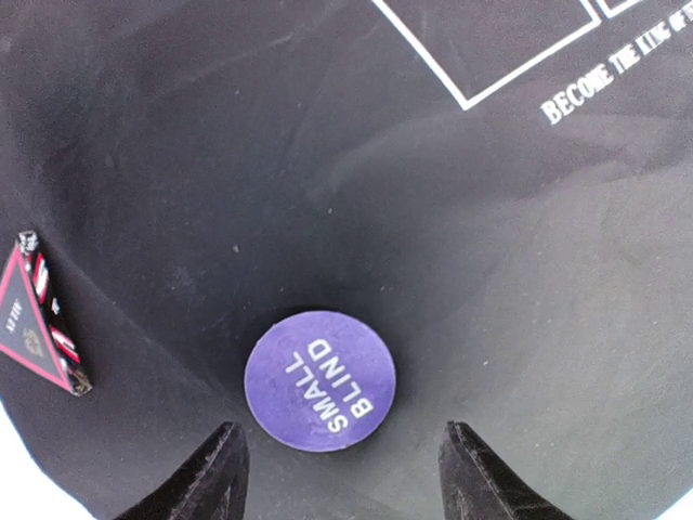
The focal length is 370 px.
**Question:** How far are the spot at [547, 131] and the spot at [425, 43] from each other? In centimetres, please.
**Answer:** 4.8 cm

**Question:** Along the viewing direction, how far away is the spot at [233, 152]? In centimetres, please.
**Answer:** 10.7 cm

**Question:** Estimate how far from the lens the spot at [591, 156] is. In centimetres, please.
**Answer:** 10.1 cm

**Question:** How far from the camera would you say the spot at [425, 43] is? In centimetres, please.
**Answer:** 9.9 cm

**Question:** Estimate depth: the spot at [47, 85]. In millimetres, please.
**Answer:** 105 mm

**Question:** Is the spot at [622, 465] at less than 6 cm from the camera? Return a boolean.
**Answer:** False

